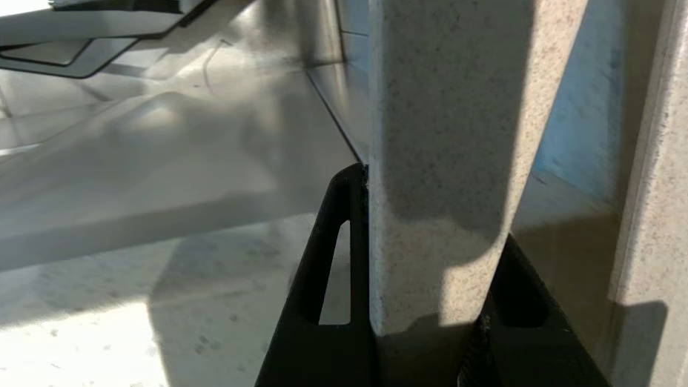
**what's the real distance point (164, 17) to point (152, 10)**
About 16 millimeters

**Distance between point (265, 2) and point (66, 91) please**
About 375 millimeters

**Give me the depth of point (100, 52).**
About 664 millimeters

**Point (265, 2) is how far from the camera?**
About 824 millimeters

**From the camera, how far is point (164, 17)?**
About 622 millimeters

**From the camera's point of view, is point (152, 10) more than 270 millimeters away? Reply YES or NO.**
YES

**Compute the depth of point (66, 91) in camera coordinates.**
About 833 millimeters

